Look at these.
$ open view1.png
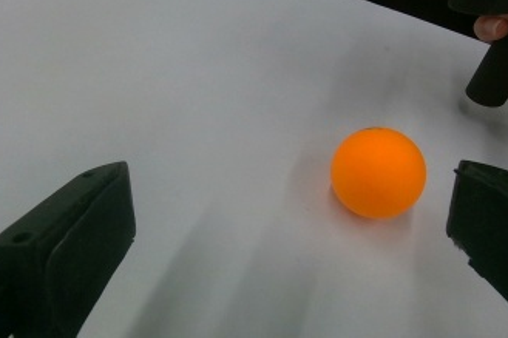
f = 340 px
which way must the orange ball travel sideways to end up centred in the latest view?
left

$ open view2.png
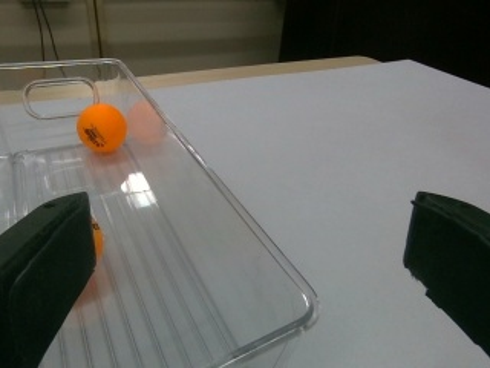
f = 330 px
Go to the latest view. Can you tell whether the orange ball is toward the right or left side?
left

